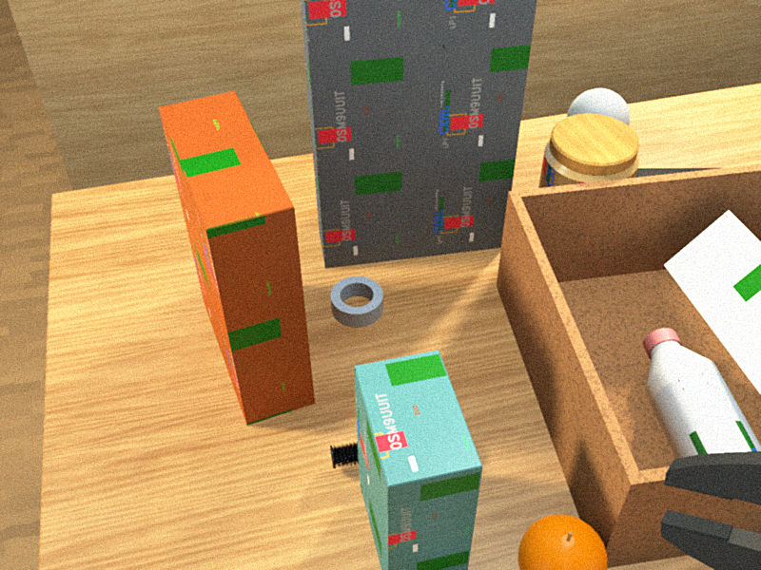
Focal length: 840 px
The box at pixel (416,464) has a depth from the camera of 0.513 m.
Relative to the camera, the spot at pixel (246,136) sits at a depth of 0.628 m.
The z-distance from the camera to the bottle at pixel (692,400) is 0.657 m.
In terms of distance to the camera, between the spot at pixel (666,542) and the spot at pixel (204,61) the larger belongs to the spot at pixel (204,61).
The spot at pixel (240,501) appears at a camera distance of 0.667 m.
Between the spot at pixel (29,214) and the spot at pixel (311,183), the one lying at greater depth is the spot at pixel (29,214).
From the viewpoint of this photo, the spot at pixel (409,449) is 0.521 m away.
